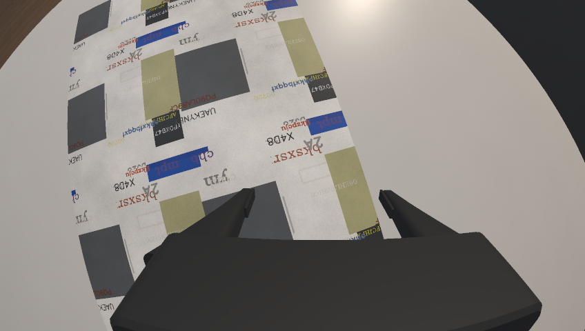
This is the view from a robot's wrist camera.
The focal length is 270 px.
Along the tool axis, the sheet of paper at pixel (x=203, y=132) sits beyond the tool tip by 1.1 in.
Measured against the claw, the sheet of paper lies left.
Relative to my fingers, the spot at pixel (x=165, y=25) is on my left.
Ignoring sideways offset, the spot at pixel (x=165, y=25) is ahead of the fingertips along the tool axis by 2.8 in.
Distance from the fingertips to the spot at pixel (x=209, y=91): 4.0 in.
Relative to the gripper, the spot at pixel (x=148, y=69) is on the left.
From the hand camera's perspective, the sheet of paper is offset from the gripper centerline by 1.2 in up.
